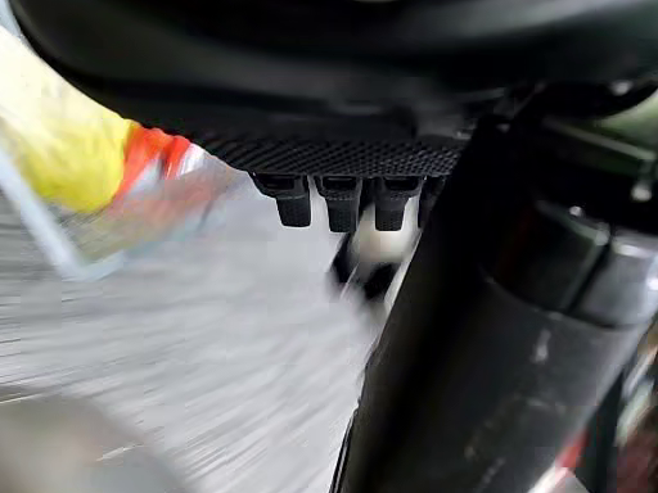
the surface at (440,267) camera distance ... 6 cm
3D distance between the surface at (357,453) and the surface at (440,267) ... 5 cm
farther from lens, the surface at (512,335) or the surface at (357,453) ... the surface at (357,453)
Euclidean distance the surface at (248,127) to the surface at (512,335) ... 5 cm
